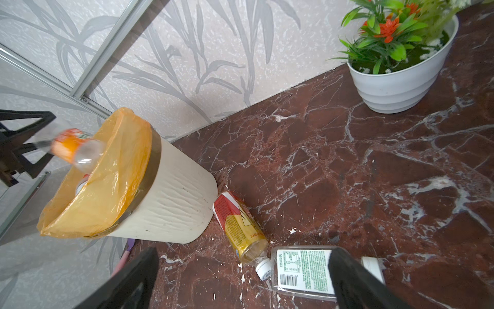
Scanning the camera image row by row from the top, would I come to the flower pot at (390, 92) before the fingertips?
yes

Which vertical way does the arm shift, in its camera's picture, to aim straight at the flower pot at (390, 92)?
up

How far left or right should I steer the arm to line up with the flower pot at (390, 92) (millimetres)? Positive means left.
-249

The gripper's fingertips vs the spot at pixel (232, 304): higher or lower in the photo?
higher

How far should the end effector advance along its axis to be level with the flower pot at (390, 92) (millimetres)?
233

